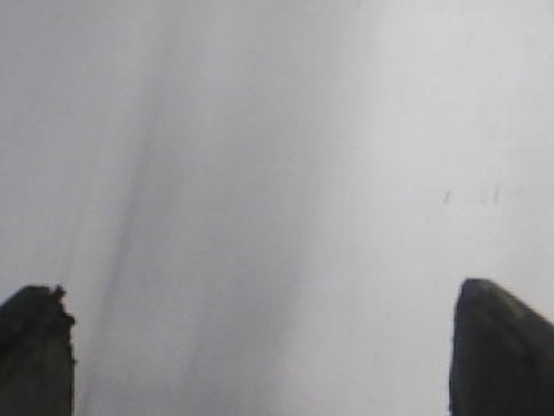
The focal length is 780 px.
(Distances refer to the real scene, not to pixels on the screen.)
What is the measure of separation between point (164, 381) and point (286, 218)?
0.08 meters

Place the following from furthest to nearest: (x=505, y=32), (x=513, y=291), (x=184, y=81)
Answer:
1. (x=184, y=81)
2. (x=505, y=32)
3. (x=513, y=291)

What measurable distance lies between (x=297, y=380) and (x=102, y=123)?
13.3cm

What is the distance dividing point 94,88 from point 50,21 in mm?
42

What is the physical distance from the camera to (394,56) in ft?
0.99

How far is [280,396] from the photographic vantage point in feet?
0.93

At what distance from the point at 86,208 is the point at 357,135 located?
11.4cm

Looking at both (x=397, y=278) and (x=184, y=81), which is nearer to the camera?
(x=397, y=278)

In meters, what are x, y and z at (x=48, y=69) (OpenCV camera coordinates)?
(-0.101, -0.061, 0.337)

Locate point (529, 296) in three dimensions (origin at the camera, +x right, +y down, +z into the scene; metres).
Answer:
(0.086, 0.030, 0.272)

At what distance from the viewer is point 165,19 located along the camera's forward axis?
0.33 meters

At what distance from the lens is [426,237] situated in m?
0.28

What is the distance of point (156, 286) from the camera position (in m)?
0.30

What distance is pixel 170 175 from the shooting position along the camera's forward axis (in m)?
0.31

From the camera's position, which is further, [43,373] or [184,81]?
[184,81]

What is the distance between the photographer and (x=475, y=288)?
0.11 meters

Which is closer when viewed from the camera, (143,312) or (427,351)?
(427,351)

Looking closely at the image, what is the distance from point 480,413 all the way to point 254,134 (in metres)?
0.21

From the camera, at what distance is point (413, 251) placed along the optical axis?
0.28m

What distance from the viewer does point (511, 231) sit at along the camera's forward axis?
27.8cm

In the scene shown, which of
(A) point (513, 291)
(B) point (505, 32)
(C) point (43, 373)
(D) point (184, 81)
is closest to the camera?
(C) point (43, 373)

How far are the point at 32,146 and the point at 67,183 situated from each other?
0.03 meters

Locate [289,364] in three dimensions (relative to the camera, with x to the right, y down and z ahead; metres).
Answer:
(0.004, 0.056, 0.286)
